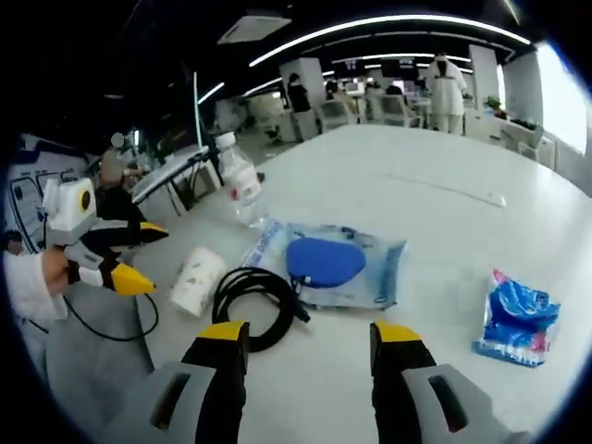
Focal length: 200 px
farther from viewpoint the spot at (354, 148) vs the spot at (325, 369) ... the spot at (354, 148)
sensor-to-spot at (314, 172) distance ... 50 cm
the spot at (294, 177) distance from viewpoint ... 51 cm
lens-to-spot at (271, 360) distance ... 17 cm
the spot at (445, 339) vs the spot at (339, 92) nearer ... the spot at (445, 339)
